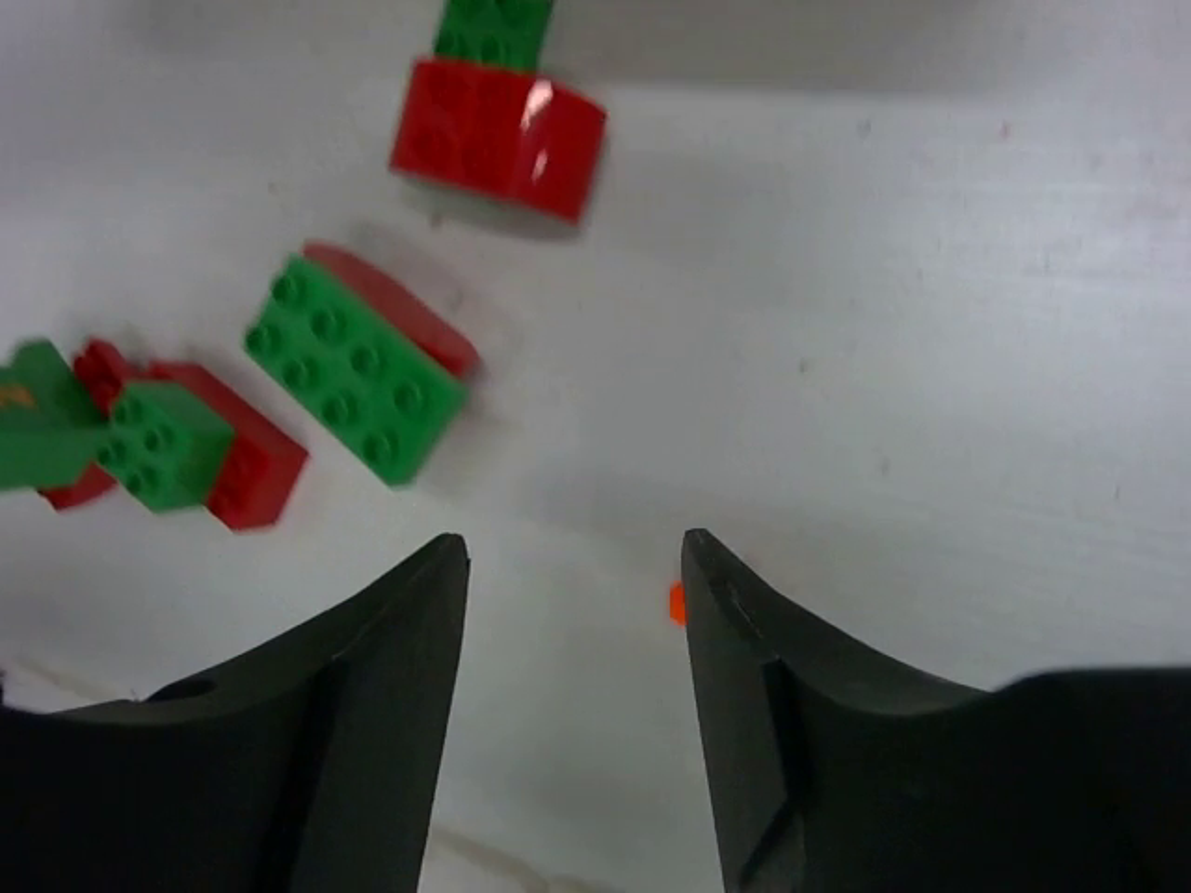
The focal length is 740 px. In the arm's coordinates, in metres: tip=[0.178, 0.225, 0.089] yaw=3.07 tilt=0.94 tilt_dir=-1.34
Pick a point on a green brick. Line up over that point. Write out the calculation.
Green brick: at (324, 345)
Going straight down, the gripper lands at: (670, 518)
Gap right in the picture ≈ -0.076 m
Gap up in the picture ≈ 0.048 m
Picture right, in the arm's axes = (cos(yaw), sin(yaw)) = (cos(3.07), sin(3.07)) = (-0.997, 0.072)
Picture up, in the arm's axes = (-sin(yaw), cos(yaw)) = (-0.072, -0.997)
Move = gap right × picture right + gap up × picture up = -0.076 × (-0.997, 0.072) + 0.048 × (-0.072, -0.997) = (0.072, -0.053) m
New position = tip + move = (0.178, 0.225) + (0.072, -0.053) = (0.250, 0.172) m
Length of the move = √(0.072² + (-0.053)²) = 0.089 m
Lined up to begin with (within 0.02 m)? 0.089 ≥ 0.02, so no
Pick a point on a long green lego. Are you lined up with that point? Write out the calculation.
Long green lego: at (51, 426)
Going straight down, the gripper lands at: (670, 518)
Gap right in the picture ≈ -0.204 m
Gap up in the picture ≈ 0.030 m
Picture right, in the arm's axes = (cos(yaw), sin(yaw)) = (cos(3.07), sin(3.07)) = (-0.997, 0.072)
Picture up, in the arm's axes = (-sin(yaw), cos(yaw)) = (-0.072, -0.997)
Move = gap right × picture right + gap up × picture up = -0.204 × (-0.997, 0.072) + 0.030 × (-0.072, -0.997) = (0.201, -0.045) m
New position = tip + move = (0.178, 0.225) + (0.201, -0.045) = (0.379, 0.180) m
Length of the move = √(0.201² + (-0.045)²) = 0.206 m
Lined up (within 0.02 m)? 0.206 ≥ 0.02, so no
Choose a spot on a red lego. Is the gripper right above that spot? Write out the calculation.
Red lego: at (507, 134)
Going straight down, the gripper lands at: (670, 518)
Gap right in the picture ≈ -0.032 m
Gap up in the picture ≈ 0.103 m
Picture right, in the arm's axes = (cos(yaw), sin(yaw)) = (cos(3.07), sin(3.07)) = (-0.997, 0.072)
Picture up, in the arm's axes = (-sin(yaw), cos(yaw)) = (-0.072, -0.997)
Move = gap right × picture right + gap up × picture up = -0.032 × (-0.997, 0.072) + 0.103 × (-0.072, -0.997) = (0.024, -0.105) m
New position = tip + move = (0.178, 0.225) + (0.024, -0.105) = (0.202, 0.120) m
Length of the move = √(0.024² + (-0.105)²) = 0.108 m
Lined up (within 0.02 m)? 0.108 ≥ 0.02, so no
